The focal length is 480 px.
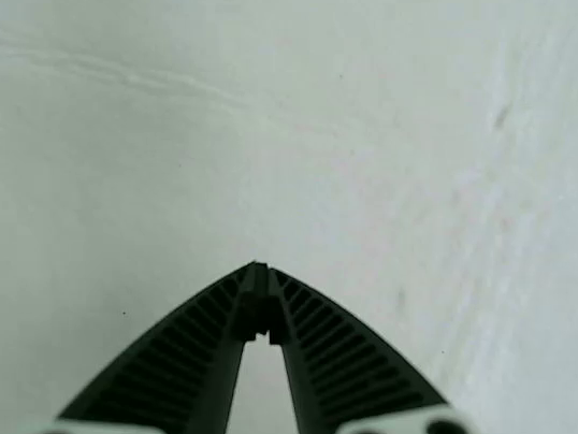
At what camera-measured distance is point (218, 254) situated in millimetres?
235

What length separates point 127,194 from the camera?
24.3 centimetres

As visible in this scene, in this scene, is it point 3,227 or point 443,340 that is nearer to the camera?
point 443,340

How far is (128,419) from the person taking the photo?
0.271 feet

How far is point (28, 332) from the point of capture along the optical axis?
0.257 metres

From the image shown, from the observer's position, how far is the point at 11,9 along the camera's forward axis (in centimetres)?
25.2

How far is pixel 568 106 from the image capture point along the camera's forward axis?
0.664 ft

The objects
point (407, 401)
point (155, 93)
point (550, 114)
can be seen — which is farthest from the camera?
point (155, 93)

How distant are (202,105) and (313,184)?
0.217 ft

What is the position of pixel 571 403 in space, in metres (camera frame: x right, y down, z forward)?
(0.120, 0.079, 0.207)

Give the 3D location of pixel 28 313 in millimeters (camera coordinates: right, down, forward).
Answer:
(-136, 50, 257)

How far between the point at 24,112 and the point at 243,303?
202 millimetres

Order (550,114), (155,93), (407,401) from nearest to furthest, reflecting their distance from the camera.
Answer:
(407,401), (550,114), (155,93)

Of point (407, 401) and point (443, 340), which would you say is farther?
point (443, 340)

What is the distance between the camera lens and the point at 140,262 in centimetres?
24.3

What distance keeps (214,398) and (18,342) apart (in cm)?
21.3

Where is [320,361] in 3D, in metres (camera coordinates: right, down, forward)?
(0.006, 0.028, 0.096)

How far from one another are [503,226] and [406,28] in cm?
9.6

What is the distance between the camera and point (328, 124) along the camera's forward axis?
22.2cm

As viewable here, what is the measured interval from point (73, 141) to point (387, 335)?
0.182m

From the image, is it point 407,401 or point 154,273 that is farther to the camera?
point 154,273

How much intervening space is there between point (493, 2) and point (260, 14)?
4.05 inches

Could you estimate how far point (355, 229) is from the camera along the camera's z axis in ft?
0.727
